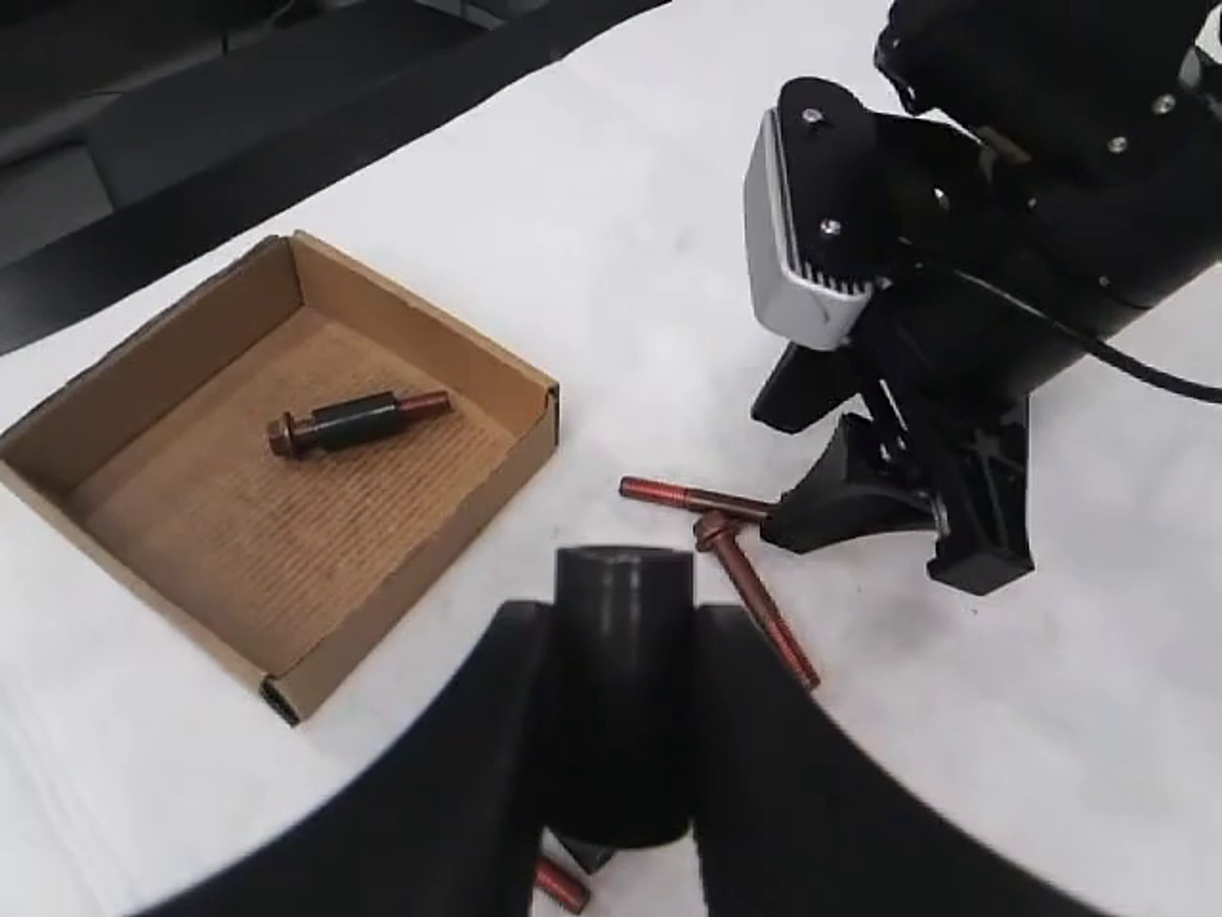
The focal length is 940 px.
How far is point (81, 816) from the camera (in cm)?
31.2
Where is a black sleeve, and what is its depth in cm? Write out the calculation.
Pixel: (619, 725)
Edges: (616, 849), (629, 547)
Size in pixels = √((629 - 616)² + (849 - 547)²) = 302 px
Real size ≈ 3.2 cm
Distance = focal length · real size / size in pixels = 940 · 3.2 / 302 = 10.0 cm
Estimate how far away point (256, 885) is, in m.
0.060
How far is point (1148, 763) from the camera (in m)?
0.321
